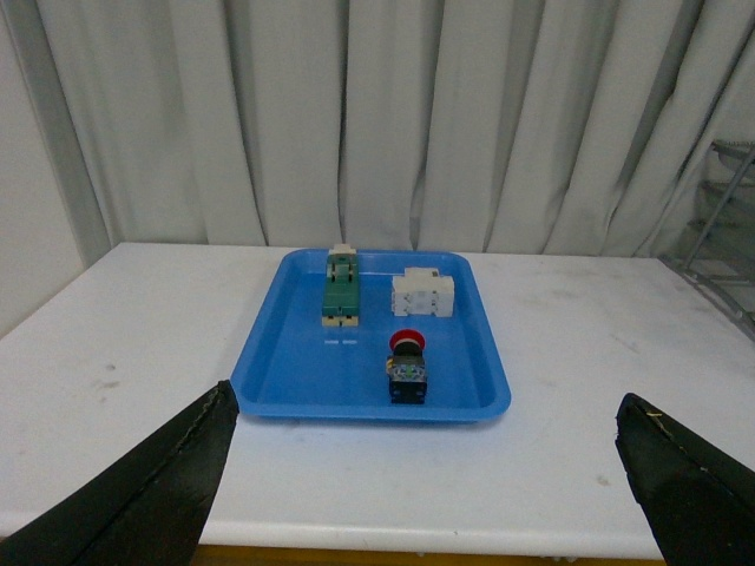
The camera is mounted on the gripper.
Do I correct left or right to get aligned with the blue tray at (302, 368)? Answer in JSON. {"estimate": "left"}
Is the blue tray still farther away than 0.7 m along the line the tool tip is pointing? Answer in JSON. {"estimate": false}
